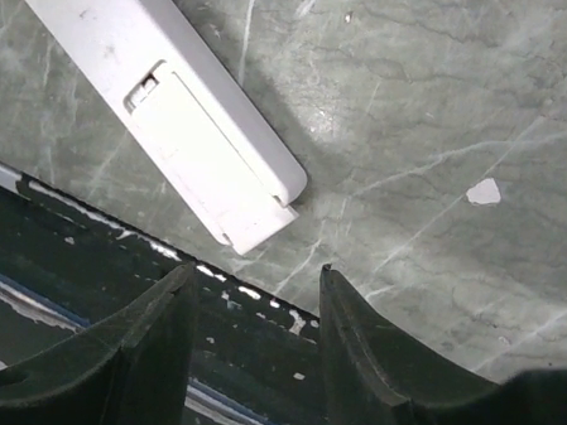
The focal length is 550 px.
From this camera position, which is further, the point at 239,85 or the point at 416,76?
the point at 239,85

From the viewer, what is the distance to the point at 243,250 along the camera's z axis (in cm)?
18.8

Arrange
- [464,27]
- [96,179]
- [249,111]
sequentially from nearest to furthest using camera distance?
[464,27]
[249,111]
[96,179]

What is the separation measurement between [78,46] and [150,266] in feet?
0.316

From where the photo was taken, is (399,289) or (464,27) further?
(399,289)

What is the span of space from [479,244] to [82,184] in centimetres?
16.0

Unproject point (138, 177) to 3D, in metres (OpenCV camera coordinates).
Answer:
(-0.058, -0.014, 0.219)

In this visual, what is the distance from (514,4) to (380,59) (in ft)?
0.130

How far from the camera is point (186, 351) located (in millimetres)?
129

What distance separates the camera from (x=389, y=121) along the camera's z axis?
0.175 m

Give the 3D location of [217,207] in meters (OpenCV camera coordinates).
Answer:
(-0.022, -0.002, 0.185)

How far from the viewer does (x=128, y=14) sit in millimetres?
170

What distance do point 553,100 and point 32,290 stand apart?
0.790 feet

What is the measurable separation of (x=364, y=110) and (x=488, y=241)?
59mm

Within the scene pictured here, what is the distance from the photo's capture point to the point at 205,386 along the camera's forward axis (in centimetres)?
25.0

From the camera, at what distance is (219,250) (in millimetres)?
219

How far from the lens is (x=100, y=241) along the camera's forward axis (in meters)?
0.240

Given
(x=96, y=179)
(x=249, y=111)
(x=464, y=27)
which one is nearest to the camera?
(x=464, y=27)

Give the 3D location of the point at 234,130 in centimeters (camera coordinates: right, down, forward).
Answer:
(-1.5, -2.6, 17.2)

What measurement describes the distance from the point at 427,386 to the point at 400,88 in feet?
0.387

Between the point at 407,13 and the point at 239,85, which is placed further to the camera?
the point at 239,85

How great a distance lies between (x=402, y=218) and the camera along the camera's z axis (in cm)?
18.6

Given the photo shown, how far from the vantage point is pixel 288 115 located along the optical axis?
0.187 metres
